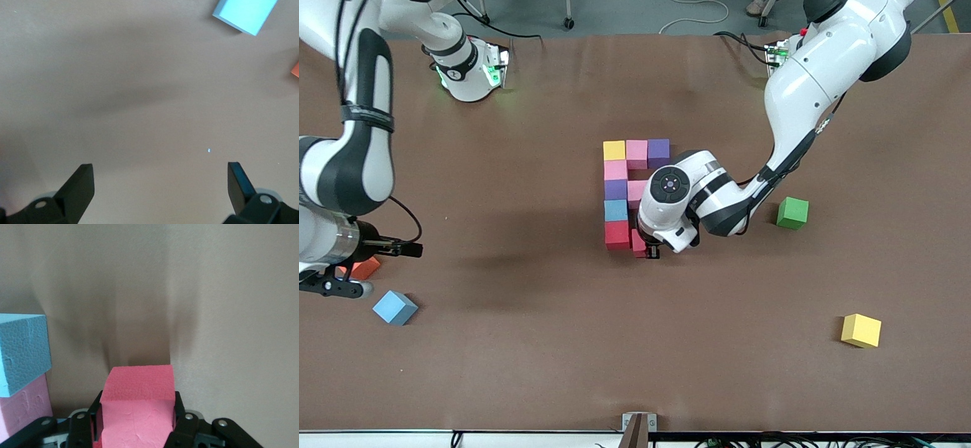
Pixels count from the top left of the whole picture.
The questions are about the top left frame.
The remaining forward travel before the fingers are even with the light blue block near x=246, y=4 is 16.0 cm.
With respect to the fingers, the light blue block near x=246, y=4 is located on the right.
